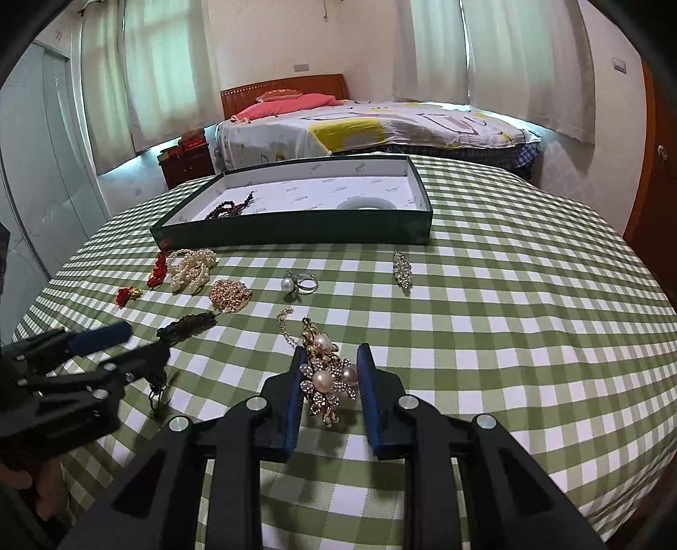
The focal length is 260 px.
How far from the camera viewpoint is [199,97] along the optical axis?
164.5 cm

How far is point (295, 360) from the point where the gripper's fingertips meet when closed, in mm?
28

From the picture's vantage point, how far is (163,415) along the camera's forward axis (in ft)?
0.412

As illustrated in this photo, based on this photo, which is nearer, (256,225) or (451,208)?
(256,225)

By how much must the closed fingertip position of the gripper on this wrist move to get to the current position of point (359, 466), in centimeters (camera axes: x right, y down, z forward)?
(1.2, 4.7, -2.7)

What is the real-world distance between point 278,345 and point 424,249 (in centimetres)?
15.2

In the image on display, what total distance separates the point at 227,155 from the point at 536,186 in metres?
2.166

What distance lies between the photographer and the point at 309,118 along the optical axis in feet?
2.405

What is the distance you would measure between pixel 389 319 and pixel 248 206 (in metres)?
0.276

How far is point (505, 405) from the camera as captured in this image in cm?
10.9

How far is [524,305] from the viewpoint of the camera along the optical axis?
16.0 cm

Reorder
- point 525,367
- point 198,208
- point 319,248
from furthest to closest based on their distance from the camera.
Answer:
point 198,208 → point 319,248 → point 525,367

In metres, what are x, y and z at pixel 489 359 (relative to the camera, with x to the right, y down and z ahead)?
(0.098, 0.043, 0.134)

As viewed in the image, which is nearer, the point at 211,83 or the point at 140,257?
the point at 140,257

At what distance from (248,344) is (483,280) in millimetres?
187

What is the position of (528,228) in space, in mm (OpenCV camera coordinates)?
(242, -75, 242)

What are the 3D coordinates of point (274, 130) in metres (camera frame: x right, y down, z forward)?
(-0.183, -0.524, 0.723)

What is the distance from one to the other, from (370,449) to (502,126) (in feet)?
5.082

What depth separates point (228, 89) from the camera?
1.783 m

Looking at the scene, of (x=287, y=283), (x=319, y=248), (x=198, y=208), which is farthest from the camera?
(x=198, y=208)

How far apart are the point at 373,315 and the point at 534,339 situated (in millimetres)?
119

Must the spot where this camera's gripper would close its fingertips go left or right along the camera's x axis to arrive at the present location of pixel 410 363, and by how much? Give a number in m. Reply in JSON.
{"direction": "right", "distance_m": 0.046}

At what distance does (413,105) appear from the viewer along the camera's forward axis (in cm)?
139.5

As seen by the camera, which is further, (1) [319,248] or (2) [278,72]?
(2) [278,72]

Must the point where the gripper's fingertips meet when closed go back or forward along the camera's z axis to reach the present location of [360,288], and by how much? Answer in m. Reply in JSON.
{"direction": "forward", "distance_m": 0.066}

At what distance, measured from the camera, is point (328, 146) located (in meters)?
0.583

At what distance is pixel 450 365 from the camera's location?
137mm
